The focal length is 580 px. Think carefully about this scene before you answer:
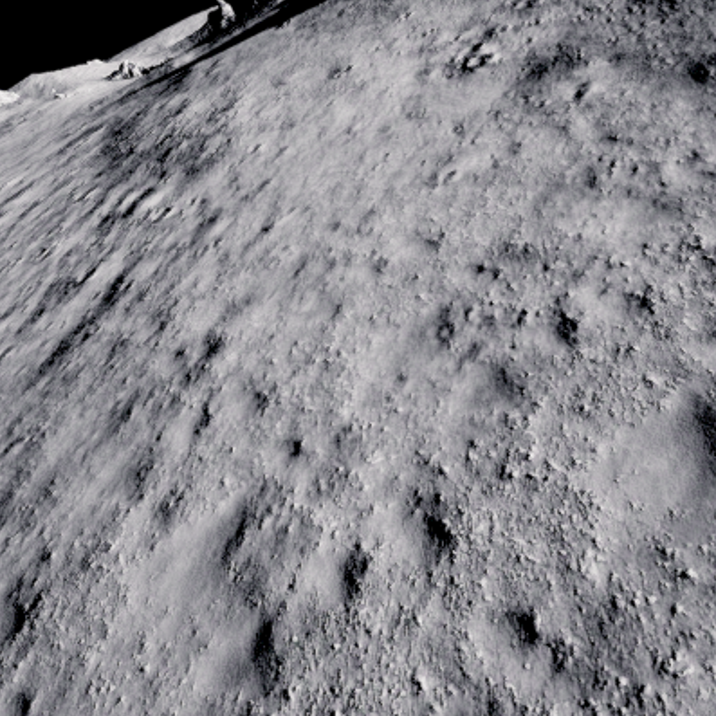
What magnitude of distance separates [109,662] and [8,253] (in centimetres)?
1643

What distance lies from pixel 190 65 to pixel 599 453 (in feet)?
118

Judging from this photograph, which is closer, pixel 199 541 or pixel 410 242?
pixel 199 541

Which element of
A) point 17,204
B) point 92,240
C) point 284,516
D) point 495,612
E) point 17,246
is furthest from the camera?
point 17,204

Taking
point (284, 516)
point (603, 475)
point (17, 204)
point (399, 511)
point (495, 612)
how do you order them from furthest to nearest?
point (17, 204) > point (284, 516) > point (399, 511) > point (603, 475) > point (495, 612)

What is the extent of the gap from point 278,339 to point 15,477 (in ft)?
16.3

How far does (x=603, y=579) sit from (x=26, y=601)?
24.6ft

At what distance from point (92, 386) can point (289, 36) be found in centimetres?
2199

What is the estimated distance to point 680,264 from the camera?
7.53 metres

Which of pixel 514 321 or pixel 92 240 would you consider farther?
pixel 92 240

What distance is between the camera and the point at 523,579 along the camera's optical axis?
18.0ft

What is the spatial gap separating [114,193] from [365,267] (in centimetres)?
1270

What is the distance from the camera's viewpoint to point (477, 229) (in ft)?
33.6

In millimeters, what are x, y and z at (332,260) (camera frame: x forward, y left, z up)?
(11542, 421, 1914)

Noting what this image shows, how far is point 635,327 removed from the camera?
709 centimetres

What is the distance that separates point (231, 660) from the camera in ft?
20.9

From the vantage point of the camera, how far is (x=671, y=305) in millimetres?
7075

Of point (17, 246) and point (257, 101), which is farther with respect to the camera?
point (257, 101)

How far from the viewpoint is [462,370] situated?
7.94 metres

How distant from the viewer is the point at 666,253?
780cm

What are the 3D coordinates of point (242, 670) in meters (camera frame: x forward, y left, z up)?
(6.22, 1.14, -3.23)

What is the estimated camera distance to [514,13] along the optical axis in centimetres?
1791

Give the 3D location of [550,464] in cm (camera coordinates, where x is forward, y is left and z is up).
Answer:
(625, -219, -120)
